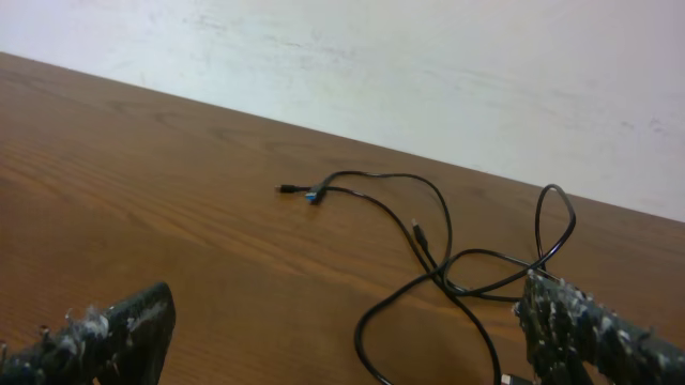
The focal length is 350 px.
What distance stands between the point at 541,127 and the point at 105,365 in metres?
0.563

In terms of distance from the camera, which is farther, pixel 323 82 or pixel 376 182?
pixel 323 82

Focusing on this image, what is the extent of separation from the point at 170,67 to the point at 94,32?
159 mm

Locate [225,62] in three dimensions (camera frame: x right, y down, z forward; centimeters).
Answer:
(-19.4, -21.8, 58.8)

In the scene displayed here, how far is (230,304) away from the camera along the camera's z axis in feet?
0.948

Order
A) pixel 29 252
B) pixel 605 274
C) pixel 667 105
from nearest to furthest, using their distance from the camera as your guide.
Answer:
pixel 29 252 → pixel 605 274 → pixel 667 105

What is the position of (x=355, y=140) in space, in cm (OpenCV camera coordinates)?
(2.8, -8.5, 59.0)

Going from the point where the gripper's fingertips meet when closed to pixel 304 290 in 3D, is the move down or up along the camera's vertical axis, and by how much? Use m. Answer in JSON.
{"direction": "down", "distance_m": 0.055}

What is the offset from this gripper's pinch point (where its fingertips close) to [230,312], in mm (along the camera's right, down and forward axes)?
(-88, 64, 187)

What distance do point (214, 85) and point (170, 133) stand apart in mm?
138

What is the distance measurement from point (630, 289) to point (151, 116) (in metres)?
0.696

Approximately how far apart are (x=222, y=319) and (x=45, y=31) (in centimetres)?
72.0

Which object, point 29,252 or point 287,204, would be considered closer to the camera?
point 29,252

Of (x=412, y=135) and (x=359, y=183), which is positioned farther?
(x=412, y=135)

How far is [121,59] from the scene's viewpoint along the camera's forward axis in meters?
0.637

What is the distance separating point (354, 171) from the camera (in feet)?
1.669

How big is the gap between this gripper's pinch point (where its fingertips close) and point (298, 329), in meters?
0.201

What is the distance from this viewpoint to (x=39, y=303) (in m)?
0.262

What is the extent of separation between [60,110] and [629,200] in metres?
0.881

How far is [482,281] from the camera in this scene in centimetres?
35.8

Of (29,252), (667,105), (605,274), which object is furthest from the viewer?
(667,105)

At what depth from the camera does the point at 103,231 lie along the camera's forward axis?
33.5cm

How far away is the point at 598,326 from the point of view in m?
0.070

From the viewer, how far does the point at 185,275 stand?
12.05 inches

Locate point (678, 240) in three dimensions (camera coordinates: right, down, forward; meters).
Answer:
(0.483, 0.070, 0.491)

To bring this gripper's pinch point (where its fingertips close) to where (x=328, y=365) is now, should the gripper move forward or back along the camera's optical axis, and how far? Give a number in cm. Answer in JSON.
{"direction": "forward", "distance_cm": 16.3}

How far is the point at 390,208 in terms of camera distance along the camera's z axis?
0.446 metres
